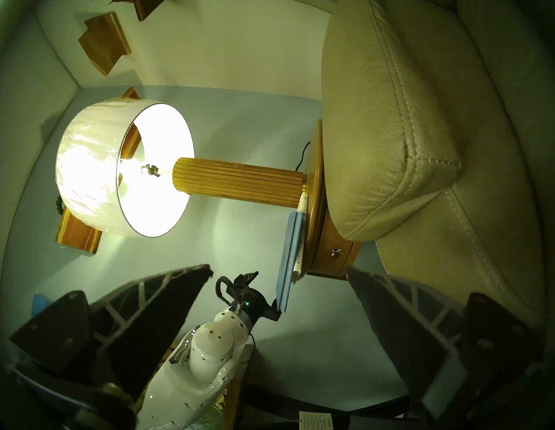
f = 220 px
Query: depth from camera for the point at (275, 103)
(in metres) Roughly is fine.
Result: 1.29 m
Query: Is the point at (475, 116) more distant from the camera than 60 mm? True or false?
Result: True
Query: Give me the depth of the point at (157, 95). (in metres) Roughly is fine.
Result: 1.31 m
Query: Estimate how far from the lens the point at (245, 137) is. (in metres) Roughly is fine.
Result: 1.19 m
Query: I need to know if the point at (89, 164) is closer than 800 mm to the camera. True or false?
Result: True
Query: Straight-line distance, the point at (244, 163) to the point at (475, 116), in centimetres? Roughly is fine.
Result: 106 cm
